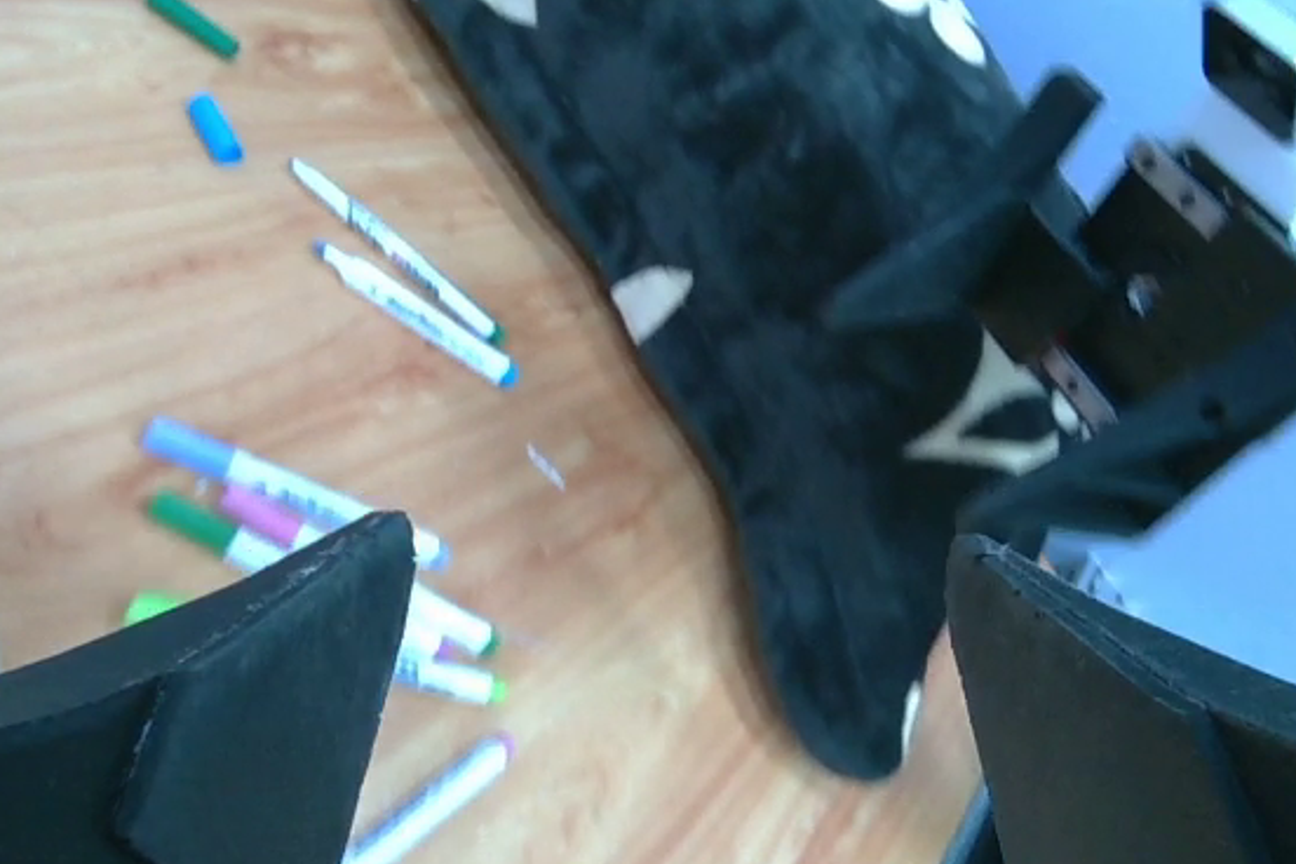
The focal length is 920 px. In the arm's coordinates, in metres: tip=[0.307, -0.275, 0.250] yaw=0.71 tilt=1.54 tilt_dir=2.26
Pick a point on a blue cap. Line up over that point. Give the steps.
Blue cap: pixel (172, 442)
Going straight down, the gripper lands at: (256, 832)
Error right in the image ≈ -0.070 m
Error up in the image ≈ 0.122 m
Image right, in the arm's axes = (cos(yaw), sin(yaw)) = (cos(0.71), sin(0.71)) = (0.758, 0.652)
Image up, in the arm's axes = (-sin(yaw), cos(yaw)) = (-0.652, 0.758)
Move = error right × image right + error up × image up = -0.070 × (0.758, 0.652) + 0.122 × (-0.652, 0.758) = (-0.133, 0.047) m
Target = tip + move = (0.307, -0.275) + (-0.133, 0.047) = (0.174, -0.228) m
Distance to move = √((-0.133)² + 0.047²) = 0.141 m
Lined up before moving (within 0.02 m)? 0.141 ≥ 0.02, so no
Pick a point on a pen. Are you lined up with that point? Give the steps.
Pen: pixel (353, 214)
Going straight down, the gripper lands at: (256, 832)
Error right in the image ≈ -0.040 m (as if seen from straight overhead; perspective puts the point's pixel right of the landing spot)
Error up in the image ≈ 0.273 m
Image right, in the arm's axes = (cos(yaw), sin(yaw)) = (cos(0.71), sin(0.71)) = (0.758, 0.652)
Image up, in the arm's axes = (-sin(yaw), cos(yaw)) = (-0.652, 0.758)
Move = error right × image right + error up × image up = -0.040 × (0.758, 0.652) + 0.273 × (-0.652, 0.758) = (-0.208, 0.181) m
Target = tip + move = (0.307, -0.275) + (-0.208, 0.181) = (0.099, -0.094) m
Distance to move = √((-0.208)² + 0.181²) = 0.276 m
Lined up (within 0.02 m)? 0.276 ≥ 0.02, so no
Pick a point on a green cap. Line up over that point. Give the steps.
Green cap: pixel (198, 524)
Going straight down, the gripper lands at: (256, 832)
Error right in the image ≈ -0.052 m
Error up in the image ≈ 0.095 m
Image right, in the arm's axes = (cos(yaw), sin(yaw)) = (cos(0.71), sin(0.71)) = (0.758, 0.652)
Image up, in the arm's axes = (-sin(yaw), cos(yaw)) = (-0.652, 0.758)
Move = error right × image right + error up × image up = -0.052 × (0.758, 0.652) + 0.095 × (-0.652, 0.758) = (-0.101, 0.038) m
Target = tip + move = (0.307, -0.275) + (-0.101, 0.038) = (0.206, -0.237) m
Distance to move = √((-0.101)² + 0.038²) = 0.108 m
Lined up before moving (within 0.02 m)? 0.108 ≥ 0.02, so no
